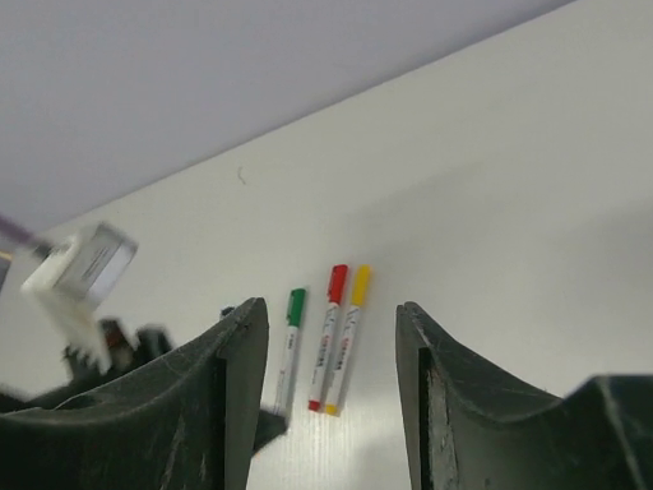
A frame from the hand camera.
The z-distance from the camera to point (147, 435) is 6.8 centimeters.
The z-distance from the camera to point (138, 105) is 62.2 centimeters.
The z-distance from the camera to point (181, 396) is 8.1 centimeters.
The z-distance from the camera to point (305, 35) is 54.2 centimeters.
The z-distance from the camera to point (434, 308) is 43.4 centimeters.
